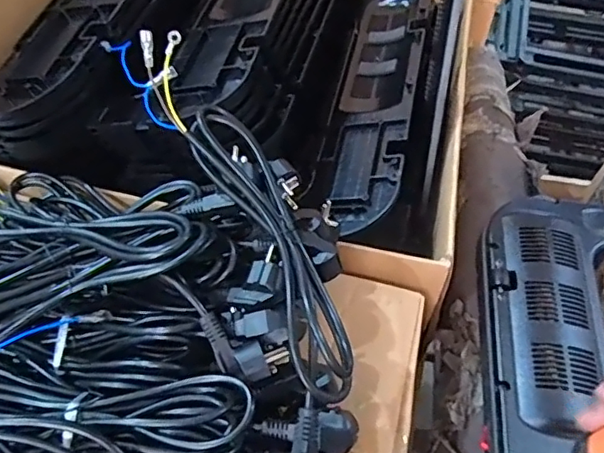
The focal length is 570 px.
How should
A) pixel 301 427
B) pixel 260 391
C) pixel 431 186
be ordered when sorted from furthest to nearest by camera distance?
pixel 431 186
pixel 260 391
pixel 301 427

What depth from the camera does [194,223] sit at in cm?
47.2

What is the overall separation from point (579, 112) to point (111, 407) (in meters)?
1.523

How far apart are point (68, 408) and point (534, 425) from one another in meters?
0.397

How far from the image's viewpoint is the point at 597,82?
1.491 meters

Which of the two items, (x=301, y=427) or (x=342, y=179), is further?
(x=342, y=179)

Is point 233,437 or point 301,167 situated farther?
point 301,167

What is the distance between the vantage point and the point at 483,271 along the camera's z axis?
2.042 ft

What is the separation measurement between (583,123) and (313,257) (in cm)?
141.4

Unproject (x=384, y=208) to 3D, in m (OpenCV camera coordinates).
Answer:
(0.090, -0.020, 0.619)

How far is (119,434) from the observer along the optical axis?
0.424 metres

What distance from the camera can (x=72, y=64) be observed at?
581 millimetres

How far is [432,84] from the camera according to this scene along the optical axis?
696 mm

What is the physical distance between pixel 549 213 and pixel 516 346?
18.4 cm

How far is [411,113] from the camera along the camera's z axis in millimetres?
712

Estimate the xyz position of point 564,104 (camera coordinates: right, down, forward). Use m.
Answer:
(0.717, -0.335, 1.560)

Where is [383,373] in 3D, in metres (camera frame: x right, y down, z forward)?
(0.076, 0.136, 0.531)

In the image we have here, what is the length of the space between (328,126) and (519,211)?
259 millimetres

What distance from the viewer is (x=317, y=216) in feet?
1.633

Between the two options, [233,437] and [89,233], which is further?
[89,233]

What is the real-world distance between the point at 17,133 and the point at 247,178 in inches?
11.59

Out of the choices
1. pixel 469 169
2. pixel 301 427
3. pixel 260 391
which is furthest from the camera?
pixel 469 169

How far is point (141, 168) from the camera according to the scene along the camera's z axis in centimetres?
63.1
